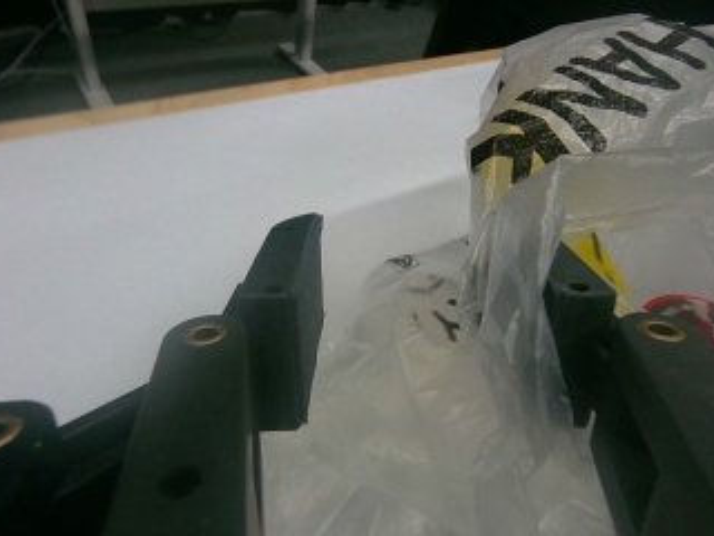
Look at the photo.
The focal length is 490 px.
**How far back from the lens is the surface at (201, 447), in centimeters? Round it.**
5 centimeters

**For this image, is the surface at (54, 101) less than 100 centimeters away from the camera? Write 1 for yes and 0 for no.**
0

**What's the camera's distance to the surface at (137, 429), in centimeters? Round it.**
6 centimeters

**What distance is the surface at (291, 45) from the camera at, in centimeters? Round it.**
193 centimeters

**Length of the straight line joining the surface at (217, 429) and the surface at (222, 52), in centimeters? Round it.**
208 centimeters

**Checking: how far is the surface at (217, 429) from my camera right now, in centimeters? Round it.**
6 centimeters

